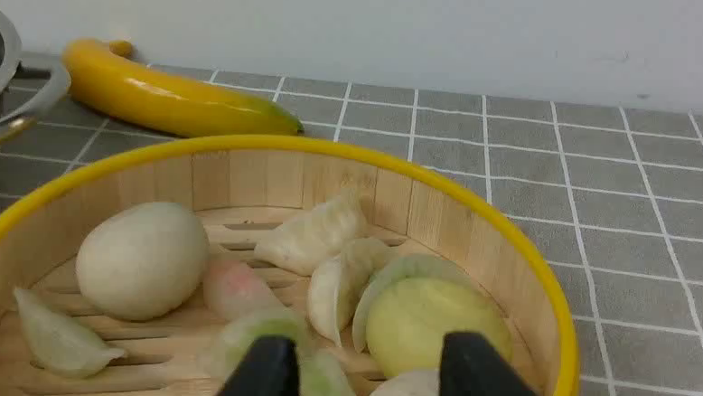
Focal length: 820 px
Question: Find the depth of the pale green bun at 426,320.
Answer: 11.3 inches

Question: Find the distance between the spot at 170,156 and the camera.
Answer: 14.8 inches

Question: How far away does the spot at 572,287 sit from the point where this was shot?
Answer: 15.6 inches

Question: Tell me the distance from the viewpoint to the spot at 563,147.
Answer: 19.8 inches

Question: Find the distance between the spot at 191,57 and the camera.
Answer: 22.7 inches

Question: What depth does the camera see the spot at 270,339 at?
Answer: 4.5 inches

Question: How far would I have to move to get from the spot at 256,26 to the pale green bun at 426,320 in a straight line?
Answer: 12.9 inches

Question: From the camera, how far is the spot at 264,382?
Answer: 3.9 inches

